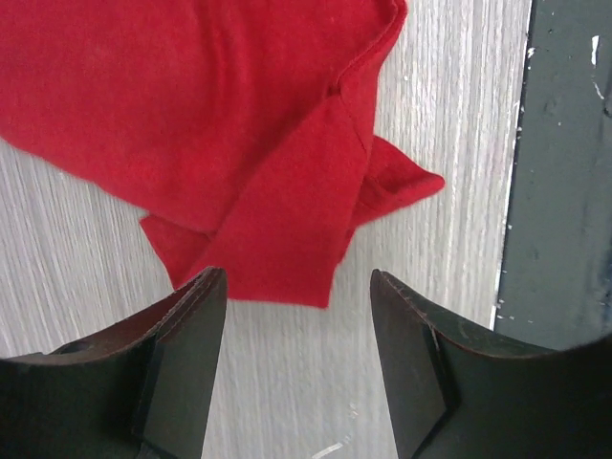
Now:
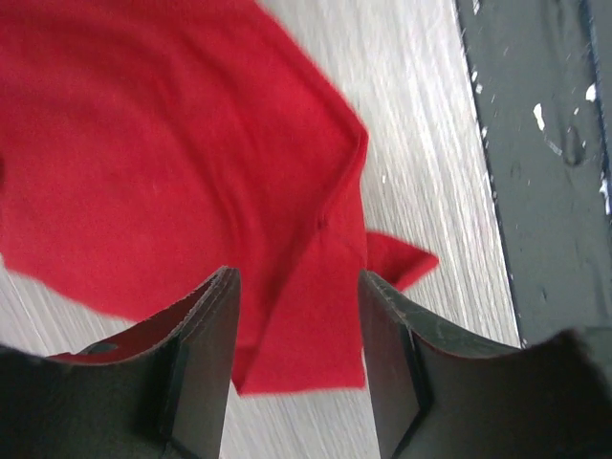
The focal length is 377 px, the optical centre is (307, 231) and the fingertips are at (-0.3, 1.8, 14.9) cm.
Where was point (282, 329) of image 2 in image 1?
[251, 212]
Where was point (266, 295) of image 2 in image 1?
[242, 166]
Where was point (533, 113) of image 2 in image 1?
[590, 41]
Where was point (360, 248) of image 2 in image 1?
[365, 139]
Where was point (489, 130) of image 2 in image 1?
[536, 50]
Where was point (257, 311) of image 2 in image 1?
[226, 184]
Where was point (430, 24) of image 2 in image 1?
out of view
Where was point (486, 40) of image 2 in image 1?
out of view
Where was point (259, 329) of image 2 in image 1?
[222, 208]
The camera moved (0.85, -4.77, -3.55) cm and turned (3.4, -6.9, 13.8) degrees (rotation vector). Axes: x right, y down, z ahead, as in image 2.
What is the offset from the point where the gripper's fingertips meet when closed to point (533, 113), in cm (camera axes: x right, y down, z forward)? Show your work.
In image 1: (590, 41)
Lens distortion: small
Without the rotation = (590, 41) rotated by (-3.4, 6.9, -13.8) degrees = (599, -19)
Parallax in y = -19 − 113 = -132 px
Pixels from centre = -19 − 231 = -250 px
Depth = (focal length × move down − pixels from centre × move ahead) ÷ parallax = (377 × (-4.77) − (-250) × (-3.55)) ÷ (-132) = (-1798.29 − 887.5) ÷ (-132) = -2685.79 ÷ (-132) = 20.3 cm
Right of the camera ≈ 12.3 cm
Down from the camera ≈ -6.5 cm
Offset = (right, down, depth) − fingertips = (12.3, -6.5, 20.3) − (-0.3, 1.8, 14.9) = (12.6, -8.3, 5.4) cm
Between the fingers? no
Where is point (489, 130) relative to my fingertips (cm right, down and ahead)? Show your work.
In image 1: (536, 50)
Lens distortion: small
Without the rotation = (536, 50) rotated by (-3.4, 6.9, -13.8) degrees = (543, 8)
Parallax in y = 8 − 130 = -122 px
Pixels from centre = 8 − 231 = -223 px
Depth = (focal length × move down − pixels from centre × move ahead) ÷ parallax = (377 × (-4.77) − (-223) × (-3.55)) ÷ (-122) = (-1798.29 − 791.65) ÷ (-122) = -2589.94 ÷ (-122) = 21.2 cm
Right of the camera ≈ 10.4 cm
Down from the camera ≈ -5.7 cm
Offset = (right, down, depth) − fingertips = (10.4, -5.7, 21.2) − (-0.3, 1.8, 14.9) = (10.7, -7.5, 6.3) cm
Between the fingers? no
